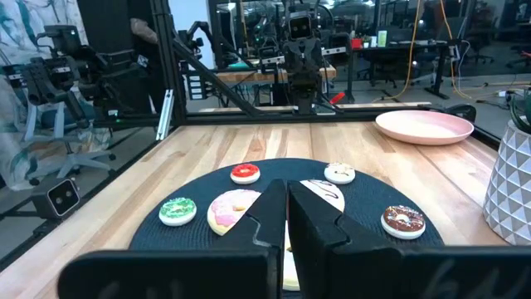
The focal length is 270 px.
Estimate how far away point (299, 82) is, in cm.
67.8
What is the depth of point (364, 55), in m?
4.574
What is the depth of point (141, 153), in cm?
61.6
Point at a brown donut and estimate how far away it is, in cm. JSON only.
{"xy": [404, 219], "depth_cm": 32.4}
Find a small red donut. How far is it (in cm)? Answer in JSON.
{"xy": [244, 170], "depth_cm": 46.4}
